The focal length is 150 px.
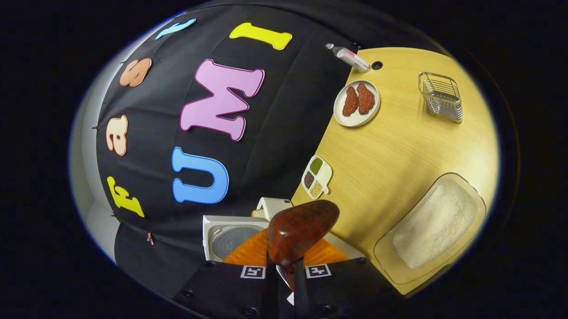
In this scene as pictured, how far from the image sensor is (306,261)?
0.258 feet

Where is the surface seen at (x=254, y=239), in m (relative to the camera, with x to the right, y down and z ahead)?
(-0.027, 0.083, 0.111)

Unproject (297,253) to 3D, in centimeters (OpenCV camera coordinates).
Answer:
(1.0, 7.4, 7.9)

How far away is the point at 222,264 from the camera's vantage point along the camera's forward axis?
63 millimetres

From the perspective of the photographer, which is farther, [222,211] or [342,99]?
[222,211]

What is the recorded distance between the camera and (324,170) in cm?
54.8

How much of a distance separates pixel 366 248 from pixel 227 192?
654 mm

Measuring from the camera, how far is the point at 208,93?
0.49 m

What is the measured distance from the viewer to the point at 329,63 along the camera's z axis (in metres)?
0.56

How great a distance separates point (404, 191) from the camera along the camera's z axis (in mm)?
246

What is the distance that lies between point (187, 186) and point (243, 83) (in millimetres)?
606

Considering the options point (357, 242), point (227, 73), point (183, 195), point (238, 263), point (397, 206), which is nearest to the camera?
point (238, 263)

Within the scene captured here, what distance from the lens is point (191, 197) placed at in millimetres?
610

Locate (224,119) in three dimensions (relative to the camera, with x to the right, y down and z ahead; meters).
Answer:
(-0.252, -0.196, 0.550)

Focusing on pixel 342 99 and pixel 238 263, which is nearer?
pixel 238 263

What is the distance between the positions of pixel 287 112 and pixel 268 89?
14.5 cm

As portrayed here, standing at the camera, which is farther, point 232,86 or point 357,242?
point 232,86

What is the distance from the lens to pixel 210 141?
56.2cm

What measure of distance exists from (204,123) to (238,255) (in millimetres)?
599

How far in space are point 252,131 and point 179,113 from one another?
0.36m

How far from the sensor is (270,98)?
57.5 centimetres

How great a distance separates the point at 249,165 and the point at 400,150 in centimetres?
59.6

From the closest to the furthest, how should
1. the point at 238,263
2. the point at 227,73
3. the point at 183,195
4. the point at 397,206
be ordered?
the point at 238,263 → the point at 397,206 → the point at 227,73 → the point at 183,195
